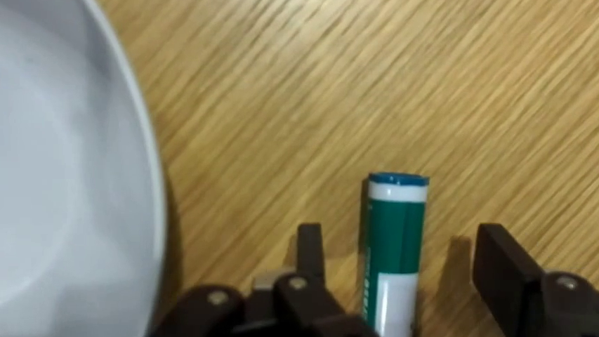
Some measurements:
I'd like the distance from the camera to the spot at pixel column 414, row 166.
17.7 cm.
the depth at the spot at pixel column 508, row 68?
17.7 cm.
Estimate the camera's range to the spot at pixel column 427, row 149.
17.7 cm.
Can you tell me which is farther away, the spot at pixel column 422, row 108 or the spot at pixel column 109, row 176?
The spot at pixel column 422, row 108.
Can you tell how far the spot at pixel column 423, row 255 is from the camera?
17.9 cm.
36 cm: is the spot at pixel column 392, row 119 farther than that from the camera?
No.
